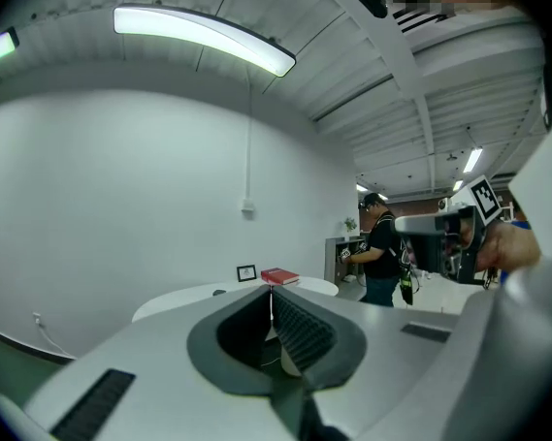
Is the spot at column 285, row 82 at a shallower depth than the table @ column 186, row 299? Return a boolean.
Answer: False
In this image, which is closer: the spot at column 222, row 247 or the spot at column 364, row 148?
Answer: The spot at column 222, row 247.
What's the distance to the spot at column 323, row 198 from the camera position?
Answer: 1.70m.
Next: the spot at column 281, row 167 or the spot at column 369, row 124, which is closer to the camera?
Answer: The spot at column 281, row 167.
How far away from the viewer does the spot at column 389, row 296 sit?
Answer: 1.21m.
